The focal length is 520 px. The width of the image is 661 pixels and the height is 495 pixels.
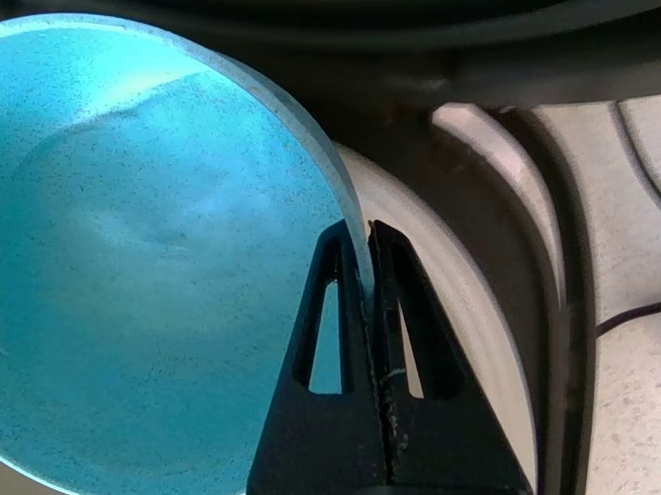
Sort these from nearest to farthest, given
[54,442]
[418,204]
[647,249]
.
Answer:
[54,442], [418,204], [647,249]

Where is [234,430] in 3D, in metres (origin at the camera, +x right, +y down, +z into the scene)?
(-0.026, 0.050, 0.139)

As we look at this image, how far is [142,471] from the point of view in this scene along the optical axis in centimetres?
12.8

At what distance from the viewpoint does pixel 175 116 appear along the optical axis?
0.455 ft

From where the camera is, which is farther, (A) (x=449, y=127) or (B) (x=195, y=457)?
(A) (x=449, y=127)

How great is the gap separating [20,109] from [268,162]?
6.3 cm

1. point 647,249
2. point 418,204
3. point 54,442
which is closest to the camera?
point 54,442

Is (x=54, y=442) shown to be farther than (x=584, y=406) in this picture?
No

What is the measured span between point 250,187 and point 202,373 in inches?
2.22

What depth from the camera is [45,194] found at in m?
0.147

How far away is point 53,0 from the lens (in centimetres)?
15.0

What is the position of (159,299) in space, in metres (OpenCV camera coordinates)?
(-0.052, 0.016, 0.156)

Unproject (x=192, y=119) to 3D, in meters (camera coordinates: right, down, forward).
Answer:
(-0.037, -0.034, 0.139)

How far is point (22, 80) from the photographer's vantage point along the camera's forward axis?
0.118 m

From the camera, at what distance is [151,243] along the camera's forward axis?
0.155m

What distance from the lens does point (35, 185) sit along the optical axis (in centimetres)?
14.5

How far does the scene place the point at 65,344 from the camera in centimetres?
14.7

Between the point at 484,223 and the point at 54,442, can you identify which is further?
the point at 484,223

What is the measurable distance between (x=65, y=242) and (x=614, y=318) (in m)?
0.319

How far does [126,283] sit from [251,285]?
0.127 feet

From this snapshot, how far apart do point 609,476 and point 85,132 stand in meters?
0.338

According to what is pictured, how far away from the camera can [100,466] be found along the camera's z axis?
0.127 meters

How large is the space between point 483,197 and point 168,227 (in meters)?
0.106
